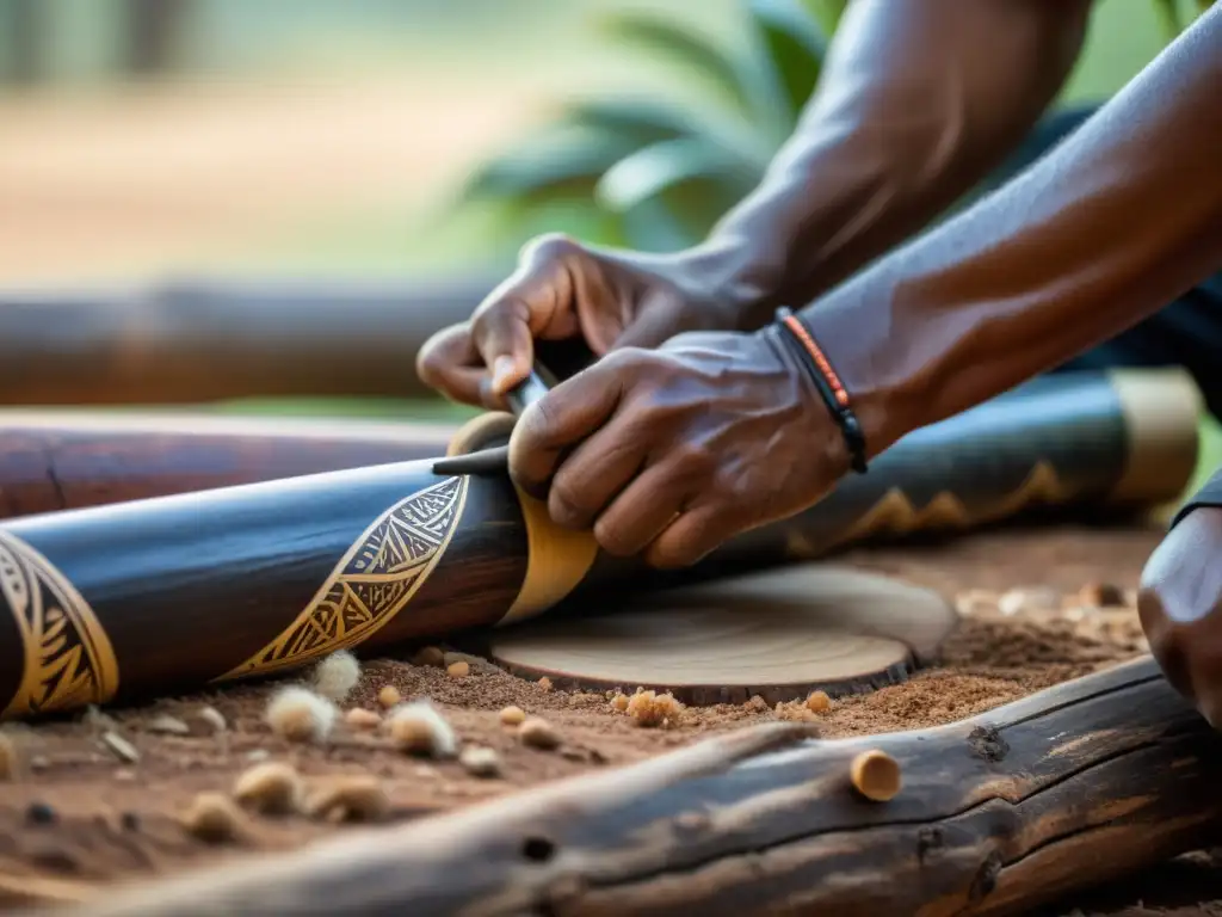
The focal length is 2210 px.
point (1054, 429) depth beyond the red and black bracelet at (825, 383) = 0.314 metres.
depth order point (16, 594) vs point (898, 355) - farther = Point (898, 355).
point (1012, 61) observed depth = 0.946 metres.
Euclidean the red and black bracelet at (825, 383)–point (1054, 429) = 0.344 metres.
